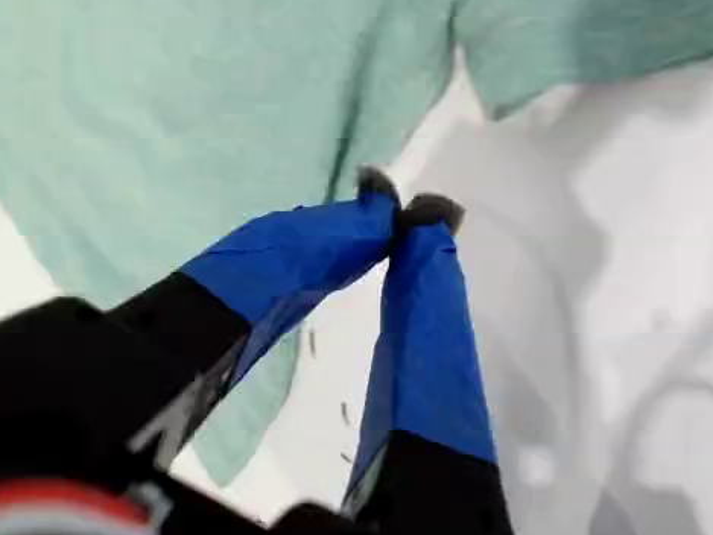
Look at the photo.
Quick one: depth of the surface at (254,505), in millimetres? Roughly 349 mm from the viewpoint.
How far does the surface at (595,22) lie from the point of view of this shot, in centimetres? Depth: 22 cm.
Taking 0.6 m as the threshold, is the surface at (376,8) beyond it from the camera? No.
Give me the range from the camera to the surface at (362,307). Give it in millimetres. Approximately 296 mm.
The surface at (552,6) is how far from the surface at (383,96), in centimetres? Somewhere around 7 cm.
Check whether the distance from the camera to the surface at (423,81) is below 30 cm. Yes.
